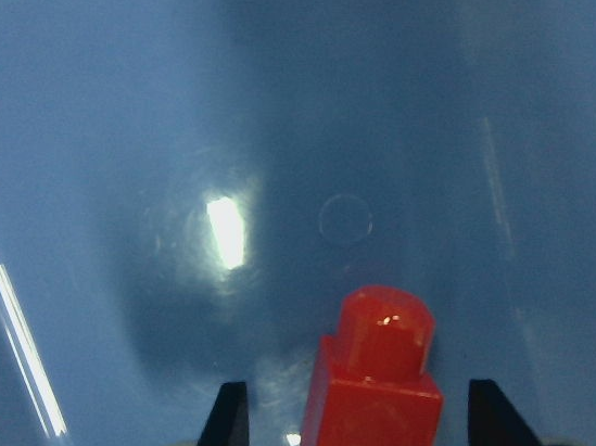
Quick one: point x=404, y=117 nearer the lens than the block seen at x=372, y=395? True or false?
False
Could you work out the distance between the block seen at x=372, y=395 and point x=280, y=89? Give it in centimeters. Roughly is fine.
9 centimeters
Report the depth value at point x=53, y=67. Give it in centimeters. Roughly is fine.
15 centimeters
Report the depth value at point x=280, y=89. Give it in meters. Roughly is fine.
0.15 meters
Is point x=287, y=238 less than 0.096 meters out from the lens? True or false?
False
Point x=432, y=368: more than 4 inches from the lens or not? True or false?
True
